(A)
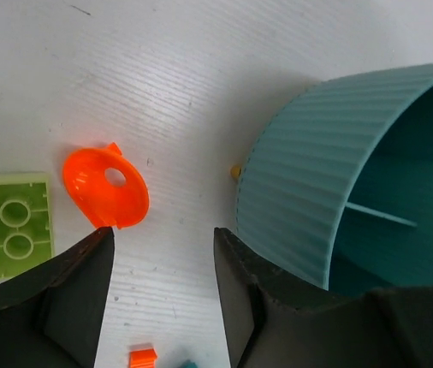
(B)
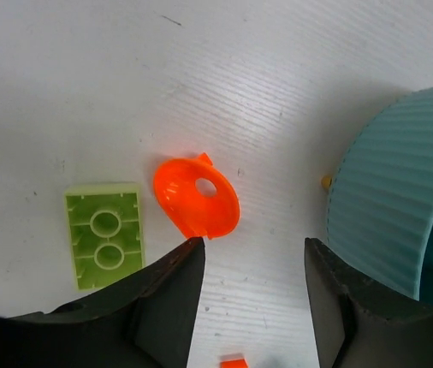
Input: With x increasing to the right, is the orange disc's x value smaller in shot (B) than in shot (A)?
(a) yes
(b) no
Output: b
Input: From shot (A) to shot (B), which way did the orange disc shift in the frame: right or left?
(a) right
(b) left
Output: a
